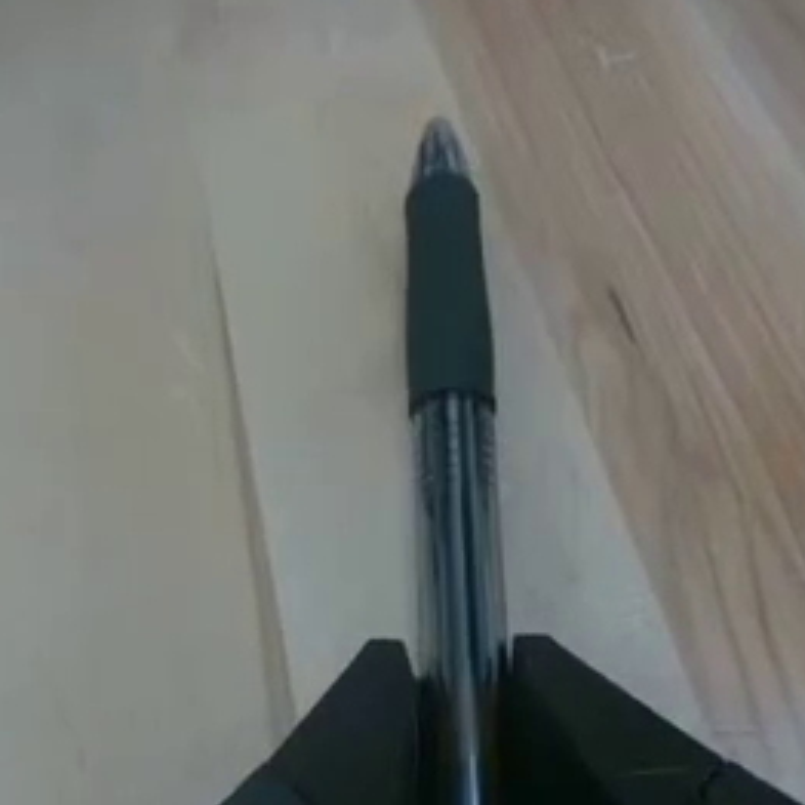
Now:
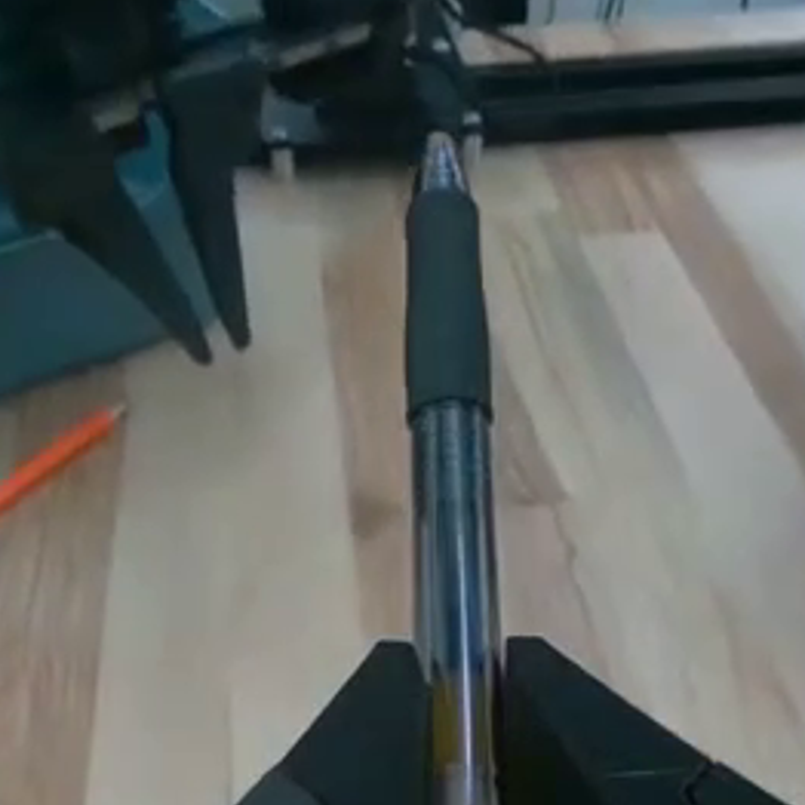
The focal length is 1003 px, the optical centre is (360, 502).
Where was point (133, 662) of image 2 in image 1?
[11, 156]
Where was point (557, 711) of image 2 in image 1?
on the gripper
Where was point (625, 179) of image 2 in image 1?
out of view
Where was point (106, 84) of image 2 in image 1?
out of view
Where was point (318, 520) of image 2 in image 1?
out of view
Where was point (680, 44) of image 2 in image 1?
out of view
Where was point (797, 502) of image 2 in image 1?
out of view
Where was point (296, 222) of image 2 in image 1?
out of view
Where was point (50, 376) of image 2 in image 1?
out of view
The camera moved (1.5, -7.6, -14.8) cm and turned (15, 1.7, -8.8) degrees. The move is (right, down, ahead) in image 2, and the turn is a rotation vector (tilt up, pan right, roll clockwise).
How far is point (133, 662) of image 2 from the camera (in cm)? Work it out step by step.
Match in image 1: (11, 156)
Lens distortion: small
With the camera's turn undone = (11, 156) rotated by (-15, -1.7, 8.8) degrees = (34, 380)
Shift in y = 380 - 662 = -282 px
Pixels from centre = 380 - 502 = -122 px
Depth = (focal length * move down - pixels from centre * move ahead) / shift = (1003 * (-7.6) - (-122) * (-14.8)) / (-282) = (-7622.8 - 1805.6) / (-282) = -9428.4 / (-282) = 33.4 cm
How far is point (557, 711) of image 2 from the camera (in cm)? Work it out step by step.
Match in image 1: it moves with the camera, so can't triangulate
Depth by eye: about 8.7 cm
